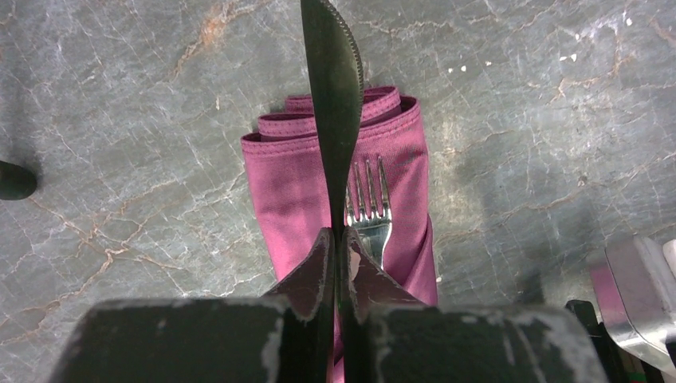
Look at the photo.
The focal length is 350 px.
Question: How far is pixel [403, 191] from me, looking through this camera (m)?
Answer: 0.194

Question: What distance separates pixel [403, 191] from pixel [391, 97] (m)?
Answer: 0.054

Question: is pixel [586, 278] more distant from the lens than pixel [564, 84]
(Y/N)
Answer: Y

